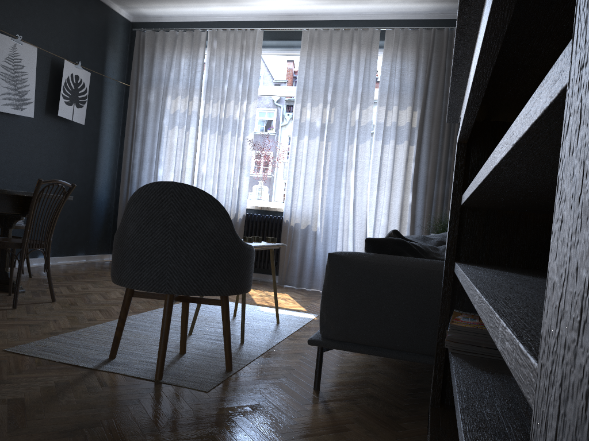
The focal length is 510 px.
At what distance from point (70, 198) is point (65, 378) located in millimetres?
2055

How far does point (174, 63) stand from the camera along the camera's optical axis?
5.94m

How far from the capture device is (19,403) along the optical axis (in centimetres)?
171

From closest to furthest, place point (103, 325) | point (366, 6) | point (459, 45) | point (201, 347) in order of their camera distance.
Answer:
1. point (459, 45)
2. point (201, 347)
3. point (103, 325)
4. point (366, 6)

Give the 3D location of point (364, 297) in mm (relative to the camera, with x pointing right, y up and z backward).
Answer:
(276, -271, -2014)

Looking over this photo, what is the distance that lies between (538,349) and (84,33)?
6.06 meters

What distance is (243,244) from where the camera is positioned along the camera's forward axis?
2224mm

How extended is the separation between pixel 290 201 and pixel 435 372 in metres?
3.81

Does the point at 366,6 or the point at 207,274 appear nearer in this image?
the point at 207,274

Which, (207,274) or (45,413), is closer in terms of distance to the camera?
(45,413)

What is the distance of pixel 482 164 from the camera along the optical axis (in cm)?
184

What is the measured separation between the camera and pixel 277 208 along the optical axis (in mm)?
5672

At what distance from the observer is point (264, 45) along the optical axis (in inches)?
235

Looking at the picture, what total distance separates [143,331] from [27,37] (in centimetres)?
346

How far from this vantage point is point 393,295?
1.99 metres

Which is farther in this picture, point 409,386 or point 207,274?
point 409,386

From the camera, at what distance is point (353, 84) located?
5.32 metres

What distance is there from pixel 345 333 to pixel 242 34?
4.47 meters

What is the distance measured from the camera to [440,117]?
5.06 m

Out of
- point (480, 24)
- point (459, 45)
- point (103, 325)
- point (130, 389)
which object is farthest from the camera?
point (103, 325)

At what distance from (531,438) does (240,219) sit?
5.47 metres

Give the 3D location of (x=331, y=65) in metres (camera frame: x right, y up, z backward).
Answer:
(0.39, 1.73, -5.40)

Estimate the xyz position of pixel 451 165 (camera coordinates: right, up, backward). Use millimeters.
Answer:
(1553, 628, -5034)
